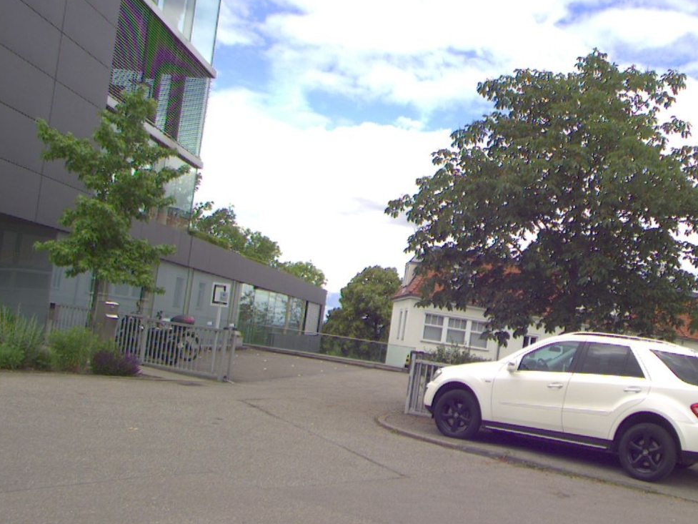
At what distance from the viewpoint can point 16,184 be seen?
16978 mm

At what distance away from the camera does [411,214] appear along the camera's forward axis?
15597mm

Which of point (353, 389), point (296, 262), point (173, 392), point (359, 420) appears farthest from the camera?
point (296, 262)

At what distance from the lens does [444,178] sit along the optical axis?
13311 mm

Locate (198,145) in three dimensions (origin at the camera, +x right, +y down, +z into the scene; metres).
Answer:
(-5.10, -3.85, 26.55)

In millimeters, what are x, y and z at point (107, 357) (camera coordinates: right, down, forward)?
(-4426, 1757, 13994)

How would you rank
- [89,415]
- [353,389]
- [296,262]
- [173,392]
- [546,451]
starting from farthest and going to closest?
1. [296,262]
2. [353,389]
3. [173,392]
4. [546,451]
5. [89,415]

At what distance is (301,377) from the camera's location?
21.1 metres

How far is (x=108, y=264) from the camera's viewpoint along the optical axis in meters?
14.2

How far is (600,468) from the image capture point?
8.92 meters

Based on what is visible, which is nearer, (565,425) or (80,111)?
(565,425)

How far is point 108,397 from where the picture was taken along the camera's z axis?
10.7m

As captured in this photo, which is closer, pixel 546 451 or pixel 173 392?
pixel 546 451

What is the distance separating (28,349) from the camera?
44.6 ft

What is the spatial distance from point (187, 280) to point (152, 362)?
10379mm

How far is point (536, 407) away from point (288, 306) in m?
33.0

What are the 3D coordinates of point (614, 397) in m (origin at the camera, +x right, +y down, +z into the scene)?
(3.50, 1.71, 8.81)

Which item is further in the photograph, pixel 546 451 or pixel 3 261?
pixel 3 261

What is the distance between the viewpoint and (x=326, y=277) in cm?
7668

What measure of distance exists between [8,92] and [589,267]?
12483 mm

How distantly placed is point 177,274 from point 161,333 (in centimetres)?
943

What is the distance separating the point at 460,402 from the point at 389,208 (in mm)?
6024

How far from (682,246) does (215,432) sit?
356 inches
